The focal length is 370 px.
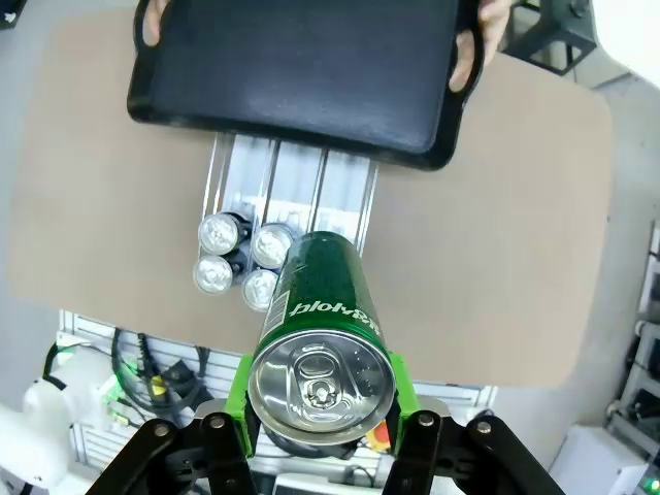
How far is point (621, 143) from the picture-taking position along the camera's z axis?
4.811 feet

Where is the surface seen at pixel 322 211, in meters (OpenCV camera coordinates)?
(-0.014, -0.068, 0.574)

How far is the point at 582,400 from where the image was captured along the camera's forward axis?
1605 millimetres

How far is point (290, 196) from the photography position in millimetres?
570

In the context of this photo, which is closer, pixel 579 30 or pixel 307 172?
pixel 307 172

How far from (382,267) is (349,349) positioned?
486mm

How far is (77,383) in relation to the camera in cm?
61.1

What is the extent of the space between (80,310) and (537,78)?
94.5 centimetres

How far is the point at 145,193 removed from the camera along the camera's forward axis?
22.50 inches

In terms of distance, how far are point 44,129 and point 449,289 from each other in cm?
81.1

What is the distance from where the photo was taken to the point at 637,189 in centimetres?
149.4

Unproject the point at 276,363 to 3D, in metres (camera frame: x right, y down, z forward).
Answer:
(-0.017, 0.033, 0.112)

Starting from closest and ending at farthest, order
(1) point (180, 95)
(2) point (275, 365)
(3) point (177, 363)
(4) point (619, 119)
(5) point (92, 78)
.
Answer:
1. (2) point (275, 365)
2. (1) point (180, 95)
3. (5) point (92, 78)
4. (3) point (177, 363)
5. (4) point (619, 119)

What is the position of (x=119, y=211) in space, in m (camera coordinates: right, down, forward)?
(-0.363, -0.076, 0.574)

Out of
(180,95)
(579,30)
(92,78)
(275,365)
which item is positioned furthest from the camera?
(579,30)

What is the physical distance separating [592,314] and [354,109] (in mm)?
1760

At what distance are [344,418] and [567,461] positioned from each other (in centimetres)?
220.5

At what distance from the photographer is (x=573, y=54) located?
4.288 feet

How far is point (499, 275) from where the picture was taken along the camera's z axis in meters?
0.599

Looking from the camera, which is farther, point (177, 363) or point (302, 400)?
point (177, 363)

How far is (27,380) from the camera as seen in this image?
148.0cm

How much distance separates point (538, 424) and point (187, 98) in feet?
6.658

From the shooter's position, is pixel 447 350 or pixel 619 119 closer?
pixel 447 350
